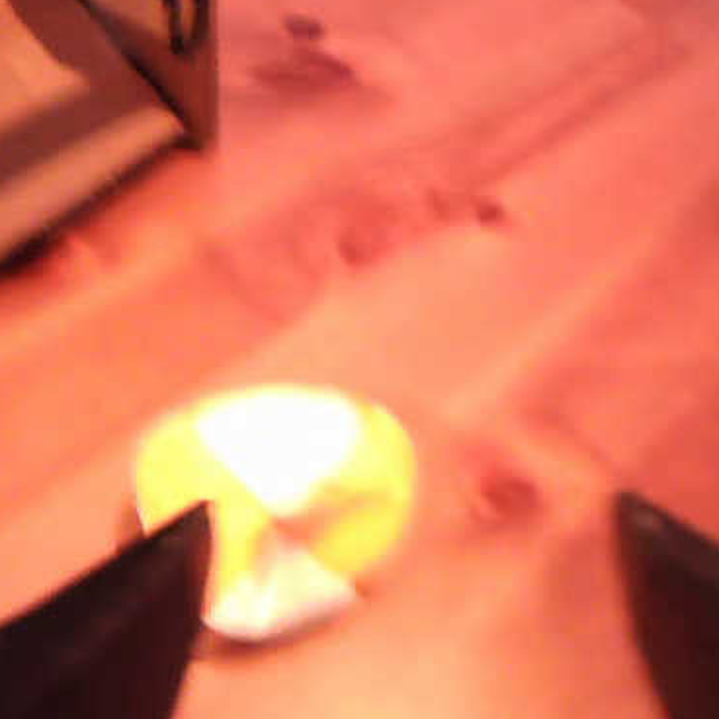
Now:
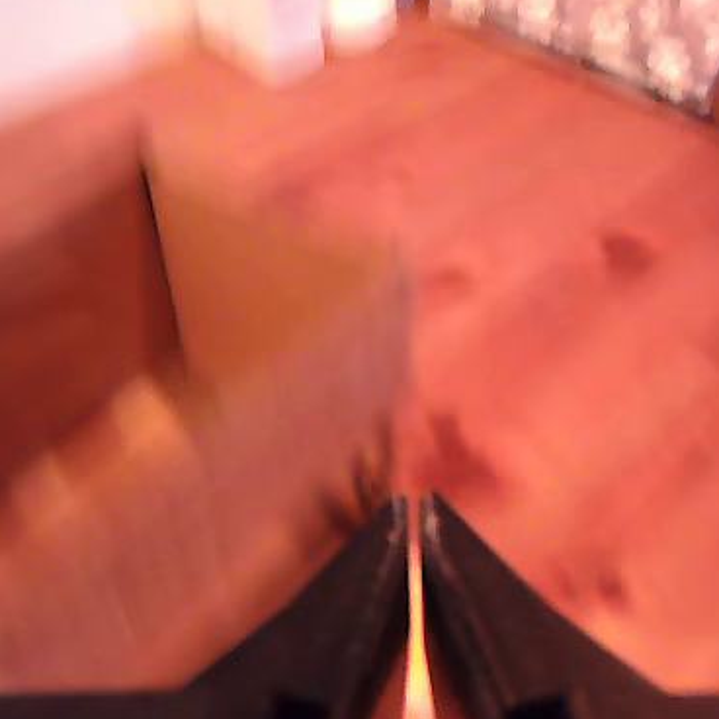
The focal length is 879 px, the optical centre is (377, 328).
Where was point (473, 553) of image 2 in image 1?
on the gripper
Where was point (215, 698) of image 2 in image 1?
on the gripper
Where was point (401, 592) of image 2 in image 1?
on the gripper
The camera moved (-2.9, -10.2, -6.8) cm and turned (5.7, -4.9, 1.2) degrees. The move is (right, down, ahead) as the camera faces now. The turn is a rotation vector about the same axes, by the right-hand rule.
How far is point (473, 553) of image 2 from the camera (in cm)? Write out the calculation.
Same point in image 1: it moves with the camera, so can't triangulate
Depth by eye ≈ 10.7 cm
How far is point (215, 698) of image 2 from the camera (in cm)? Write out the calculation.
Same point in image 1: it moves with the camera, so can't triangulate
Depth by eye ≈ 5.7 cm
